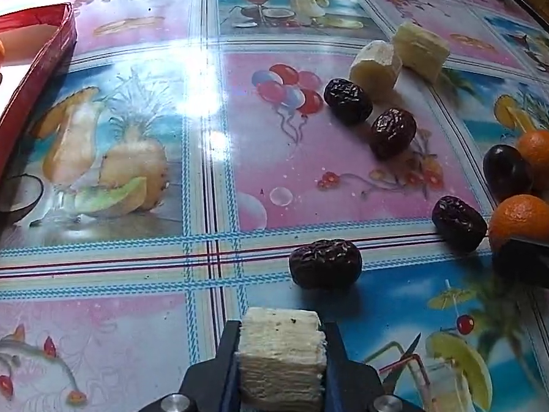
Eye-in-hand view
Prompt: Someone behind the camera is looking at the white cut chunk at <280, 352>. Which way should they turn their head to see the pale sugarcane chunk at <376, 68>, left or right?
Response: Right

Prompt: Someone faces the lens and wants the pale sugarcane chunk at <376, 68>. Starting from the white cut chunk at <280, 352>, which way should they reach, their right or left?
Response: Left

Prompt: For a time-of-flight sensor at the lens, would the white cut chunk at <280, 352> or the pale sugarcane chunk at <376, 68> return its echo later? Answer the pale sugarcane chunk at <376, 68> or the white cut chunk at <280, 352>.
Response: The pale sugarcane chunk

